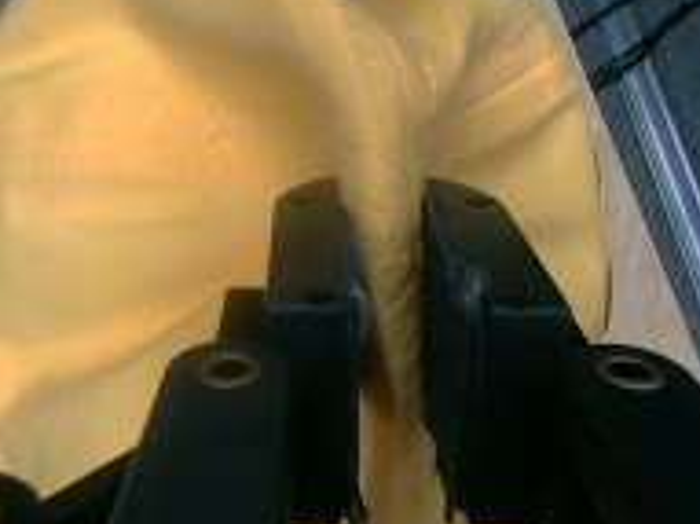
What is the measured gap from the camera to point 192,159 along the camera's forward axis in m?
0.134

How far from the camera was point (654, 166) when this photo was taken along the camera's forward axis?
1.329 meters

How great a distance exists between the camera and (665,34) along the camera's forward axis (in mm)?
1406

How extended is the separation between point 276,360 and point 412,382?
1.24 inches

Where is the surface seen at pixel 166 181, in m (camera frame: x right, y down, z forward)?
(-0.032, -0.014, 0.135)

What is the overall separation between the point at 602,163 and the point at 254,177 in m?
0.439

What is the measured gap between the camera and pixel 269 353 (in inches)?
2.92

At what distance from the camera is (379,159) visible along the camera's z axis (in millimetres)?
97

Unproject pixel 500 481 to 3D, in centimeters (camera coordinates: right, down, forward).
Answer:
(1.5, 2.2, 8.4)

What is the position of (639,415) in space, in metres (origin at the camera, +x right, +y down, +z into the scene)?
(0.024, 0.013, 0.068)

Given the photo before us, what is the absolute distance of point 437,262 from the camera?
0.304 feet

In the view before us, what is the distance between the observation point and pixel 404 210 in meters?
0.099

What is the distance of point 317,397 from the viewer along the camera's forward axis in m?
0.080

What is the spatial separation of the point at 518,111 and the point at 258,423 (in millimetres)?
102

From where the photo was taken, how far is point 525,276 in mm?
83

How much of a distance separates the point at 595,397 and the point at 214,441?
1.29 inches
